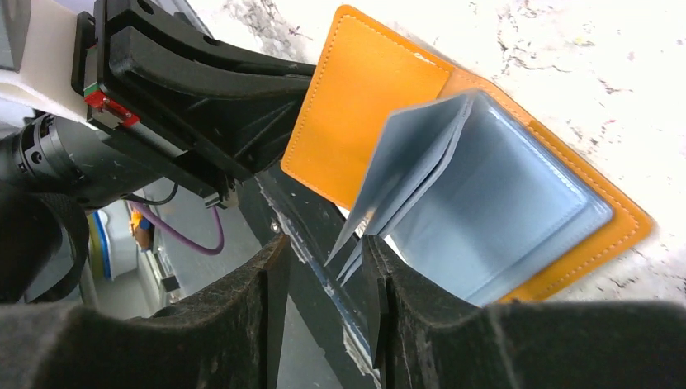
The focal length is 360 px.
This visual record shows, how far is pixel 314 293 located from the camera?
31.0cm

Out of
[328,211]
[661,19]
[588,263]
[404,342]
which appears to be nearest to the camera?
[404,342]

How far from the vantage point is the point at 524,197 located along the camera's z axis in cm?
14.7

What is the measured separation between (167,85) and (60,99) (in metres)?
0.037

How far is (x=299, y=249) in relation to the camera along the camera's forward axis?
0.312 meters

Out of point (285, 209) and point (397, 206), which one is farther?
point (285, 209)

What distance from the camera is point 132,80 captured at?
0.141 m

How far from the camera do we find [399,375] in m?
0.069

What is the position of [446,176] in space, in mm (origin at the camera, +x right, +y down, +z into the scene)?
(49, -9, 169)

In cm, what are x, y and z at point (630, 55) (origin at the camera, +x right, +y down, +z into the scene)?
(9.8, -4.7, 12.1)

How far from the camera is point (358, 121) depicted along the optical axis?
180 mm

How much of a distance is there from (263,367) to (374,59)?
0.133 m

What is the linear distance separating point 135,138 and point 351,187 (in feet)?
0.345

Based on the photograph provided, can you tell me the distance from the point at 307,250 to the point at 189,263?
0.395 m

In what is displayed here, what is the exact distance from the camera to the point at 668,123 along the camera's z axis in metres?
0.117

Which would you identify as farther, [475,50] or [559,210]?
[475,50]

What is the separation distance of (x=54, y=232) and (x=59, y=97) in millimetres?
74

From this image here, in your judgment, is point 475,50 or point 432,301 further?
point 475,50

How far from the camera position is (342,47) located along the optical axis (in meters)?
0.167

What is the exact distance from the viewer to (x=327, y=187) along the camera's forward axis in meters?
0.200

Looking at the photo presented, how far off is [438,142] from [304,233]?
0.176 metres

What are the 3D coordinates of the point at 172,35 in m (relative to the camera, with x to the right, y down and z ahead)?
(-0.078, -0.073, 0.163)

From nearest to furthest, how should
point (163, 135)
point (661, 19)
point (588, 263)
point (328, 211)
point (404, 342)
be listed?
point (404, 342) → point (661, 19) → point (588, 263) → point (163, 135) → point (328, 211)
